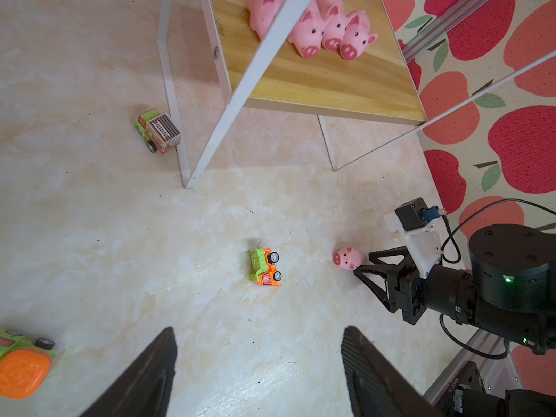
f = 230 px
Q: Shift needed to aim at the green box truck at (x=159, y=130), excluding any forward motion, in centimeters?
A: That's 10.9 cm left and 4.0 cm up.
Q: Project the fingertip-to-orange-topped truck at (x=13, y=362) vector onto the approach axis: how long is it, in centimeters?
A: 3.9 cm more.
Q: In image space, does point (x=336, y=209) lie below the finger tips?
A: No.
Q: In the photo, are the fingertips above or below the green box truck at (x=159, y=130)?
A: In the photo, the fingertips are below the green box truck at (x=159, y=130).
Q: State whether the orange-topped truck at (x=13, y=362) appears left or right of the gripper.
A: The answer is left.
